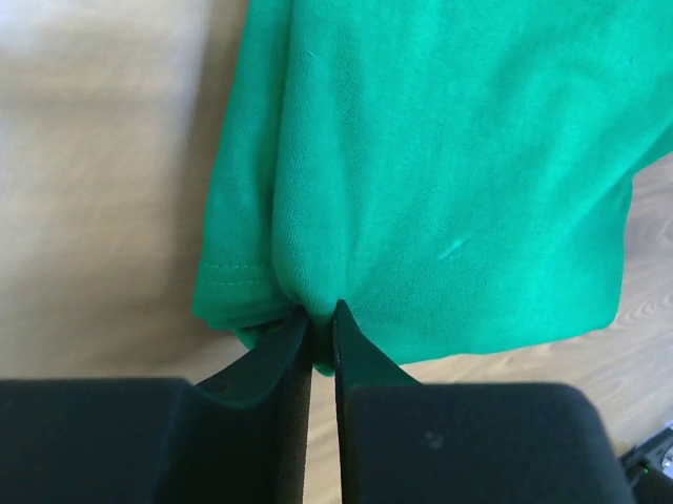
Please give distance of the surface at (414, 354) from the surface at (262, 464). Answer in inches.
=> 5.4
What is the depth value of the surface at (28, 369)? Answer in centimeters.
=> 12.0
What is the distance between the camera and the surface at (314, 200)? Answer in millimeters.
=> 132
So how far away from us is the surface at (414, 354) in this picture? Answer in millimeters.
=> 189
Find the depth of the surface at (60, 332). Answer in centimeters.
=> 12.1
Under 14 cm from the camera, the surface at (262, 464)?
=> yes
